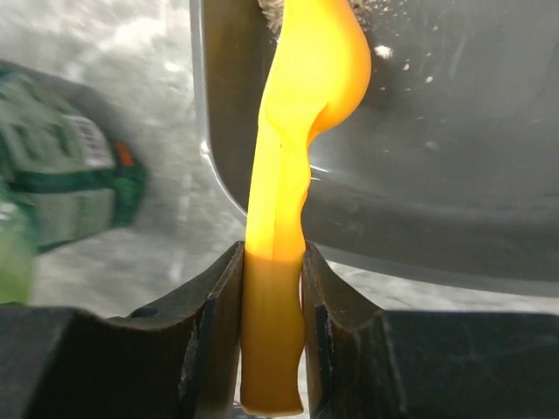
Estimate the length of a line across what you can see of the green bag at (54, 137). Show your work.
Real size ≈ 12.1 cm
Edge pixels: (22, 74), (103, 230)
Apparent size = √((103 − 22)² + (230 − 74)²) = 176 px
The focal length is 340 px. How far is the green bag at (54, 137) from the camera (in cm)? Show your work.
Depth = focal length × real size ÷ apparent size = 340 × 12.1 ÷ 176 = 23.4 cm
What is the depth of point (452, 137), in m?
0.206
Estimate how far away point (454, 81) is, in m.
0.197
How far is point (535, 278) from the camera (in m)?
0.168
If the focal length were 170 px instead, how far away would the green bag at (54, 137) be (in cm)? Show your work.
Depth = focal length × real size ÷ apparent size = 170 × 12.1 ÷ 176 = 11.7 cm
